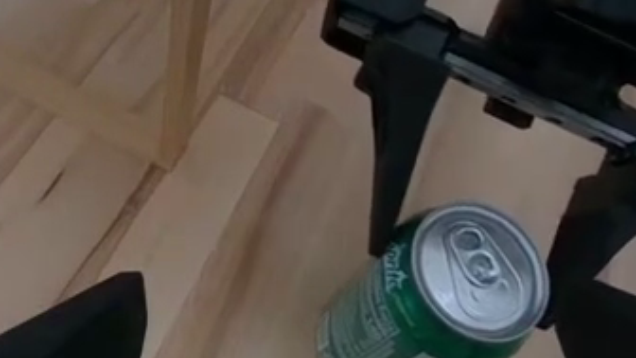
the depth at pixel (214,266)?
32.5 centimetres
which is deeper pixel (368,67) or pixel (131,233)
Pixel (131,233)
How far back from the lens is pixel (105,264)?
31.0 centimetres
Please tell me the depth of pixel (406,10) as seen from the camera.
21.8 centimetres
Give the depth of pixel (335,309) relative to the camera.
28.2 centimetres
